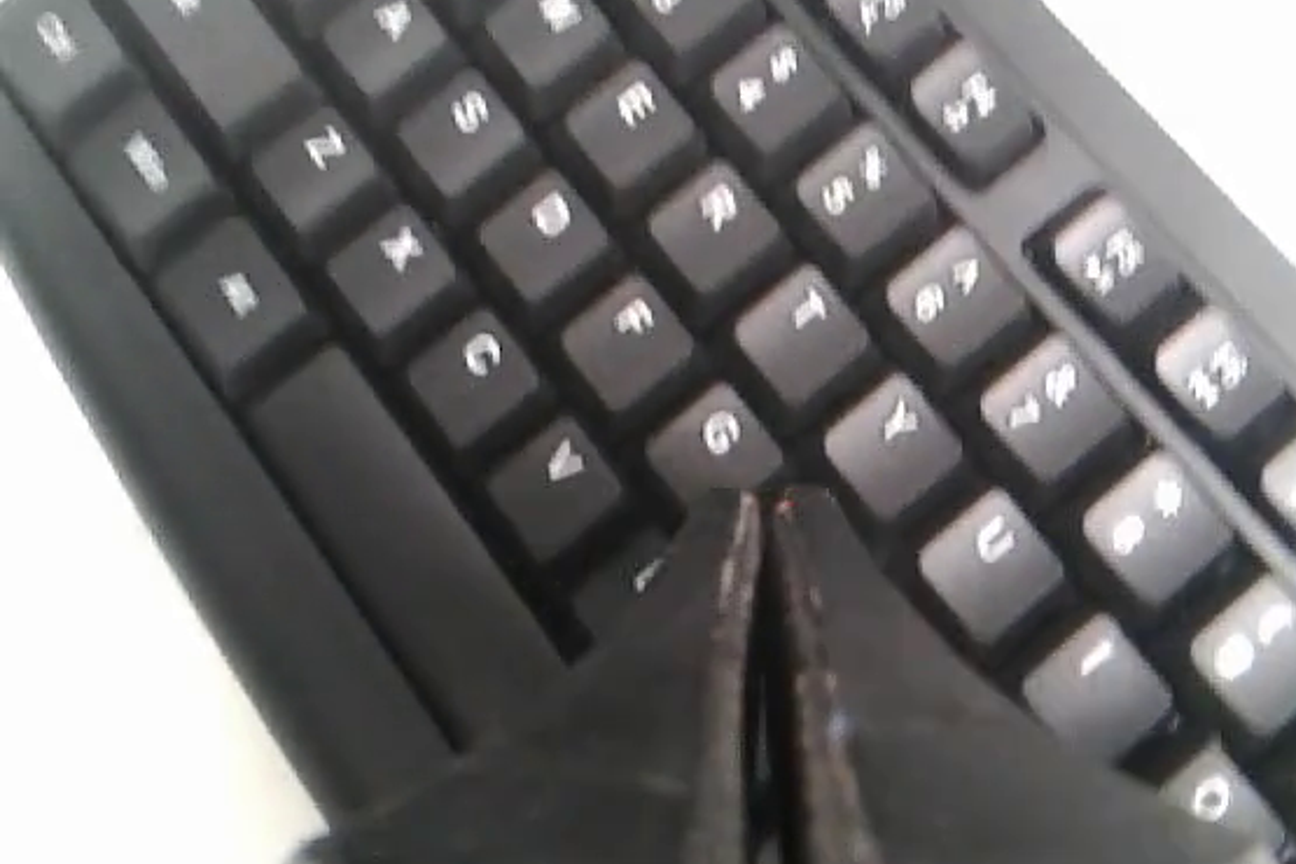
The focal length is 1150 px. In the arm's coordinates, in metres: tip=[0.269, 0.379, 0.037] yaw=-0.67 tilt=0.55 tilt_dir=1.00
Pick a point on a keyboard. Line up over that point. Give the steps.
Keyboard: pixel (505, 176)
Where the gripper would land: (766, 613)
Offset right in the picture ~ -0.037 m
Offset up in the picture ~ 0.058 m
Picture right, in the arm's axes = (cos(yaw), sin(yaw)) = (cos(-0.67), sin(-0.67)) = (0.784, -0.621)
Picture up, in the arm's axes = (-sin(yaw), cos(yaw)) = (0.621, 0.784)
Move = offset right * picture right + offset up * picture up = -0.037 * (0.784, -0.621) + 0.058 * (0.621, 0.784) = (0.007, 0.068) m
Target = tip + move = (0.269, 0.379) + (0.007, 0.068) = (0.276, 0.447) m
Length of the move = sqrt(0.007**2 + 0.068**2) = 0.068 m
Already lined up (within 0.02 m)? 0.068 >= 0.02, so no
